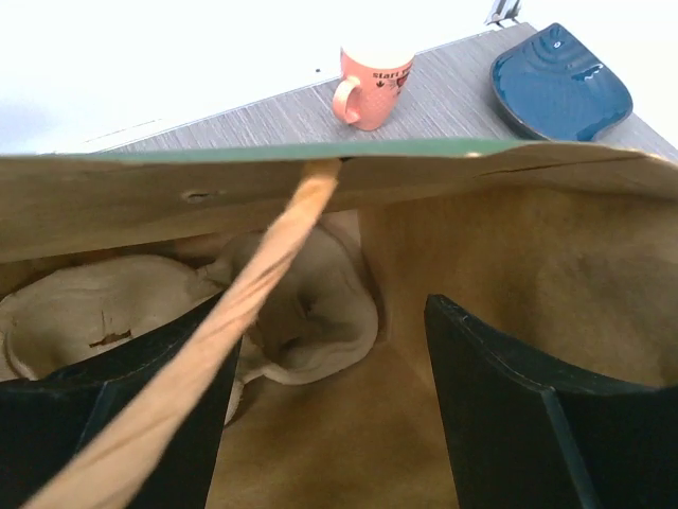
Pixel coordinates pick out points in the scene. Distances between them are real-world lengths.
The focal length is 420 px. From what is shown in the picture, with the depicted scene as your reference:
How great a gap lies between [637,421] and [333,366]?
0.751 ft

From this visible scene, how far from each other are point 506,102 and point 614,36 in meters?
0.203

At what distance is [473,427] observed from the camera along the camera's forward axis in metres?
0.098

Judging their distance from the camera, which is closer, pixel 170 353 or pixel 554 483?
pixel 554 483

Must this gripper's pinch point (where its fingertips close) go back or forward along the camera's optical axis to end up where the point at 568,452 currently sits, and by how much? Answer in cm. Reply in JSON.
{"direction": "back", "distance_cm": 9.0}

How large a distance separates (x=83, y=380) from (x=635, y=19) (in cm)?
64.6

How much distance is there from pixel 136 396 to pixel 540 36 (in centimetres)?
59.9

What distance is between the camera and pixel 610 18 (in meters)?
0.508

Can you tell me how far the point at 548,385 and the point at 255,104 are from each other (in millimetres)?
435

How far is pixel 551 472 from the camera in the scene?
65 millimetres

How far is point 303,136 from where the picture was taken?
42.6 cm

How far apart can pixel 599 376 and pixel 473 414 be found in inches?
1.21

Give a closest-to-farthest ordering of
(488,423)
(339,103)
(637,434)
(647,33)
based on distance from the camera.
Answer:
(637,434) < (488,423) < (339,103) < (647,33)

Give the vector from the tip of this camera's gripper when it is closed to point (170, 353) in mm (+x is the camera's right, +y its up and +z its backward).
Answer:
(-34, -3, 61)

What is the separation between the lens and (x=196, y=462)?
10.4 cm

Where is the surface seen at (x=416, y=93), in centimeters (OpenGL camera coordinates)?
(8.7, 18.3, -47.3)

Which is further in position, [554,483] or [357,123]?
[357,123]

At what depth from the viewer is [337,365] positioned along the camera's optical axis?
26.8 centimetres

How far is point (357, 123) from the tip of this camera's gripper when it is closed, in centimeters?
31.6

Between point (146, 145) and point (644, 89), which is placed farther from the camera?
point (644, 89)

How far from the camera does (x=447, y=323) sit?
121 millimetres

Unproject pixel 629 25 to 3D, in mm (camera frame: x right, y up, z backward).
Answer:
(348, 274, -494)

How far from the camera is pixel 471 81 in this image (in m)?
0.493

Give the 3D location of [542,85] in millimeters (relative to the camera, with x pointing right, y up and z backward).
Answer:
(230, 192, -467)

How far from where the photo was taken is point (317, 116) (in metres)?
0.442

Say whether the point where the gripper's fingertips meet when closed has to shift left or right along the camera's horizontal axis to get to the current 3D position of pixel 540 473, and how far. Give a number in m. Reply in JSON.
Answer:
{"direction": "right", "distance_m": 0.036}

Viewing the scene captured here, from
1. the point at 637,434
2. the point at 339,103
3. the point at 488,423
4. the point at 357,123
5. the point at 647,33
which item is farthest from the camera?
the point at 647,33
